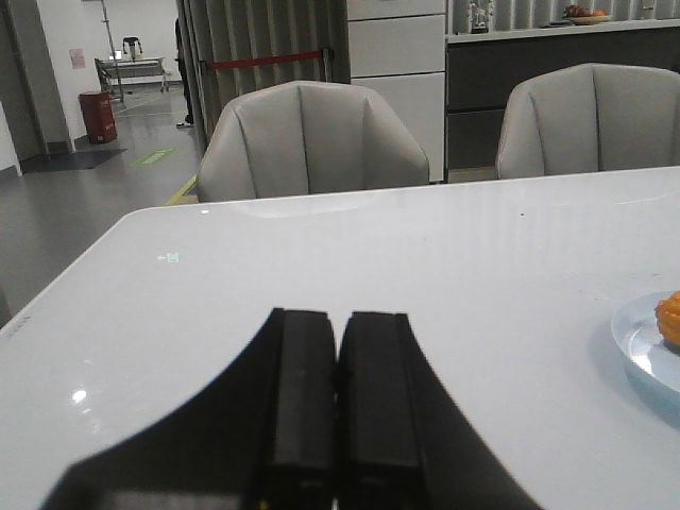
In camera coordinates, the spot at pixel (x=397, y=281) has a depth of 57.6 cm.
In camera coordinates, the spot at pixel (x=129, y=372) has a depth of 45.0 cm.
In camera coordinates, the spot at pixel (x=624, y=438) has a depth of 34.1 cm.
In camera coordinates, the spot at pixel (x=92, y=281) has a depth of 63.8 cm.
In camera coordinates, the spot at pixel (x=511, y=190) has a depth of 85.5 cm.
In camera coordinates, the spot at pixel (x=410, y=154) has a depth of 109.0 cm.
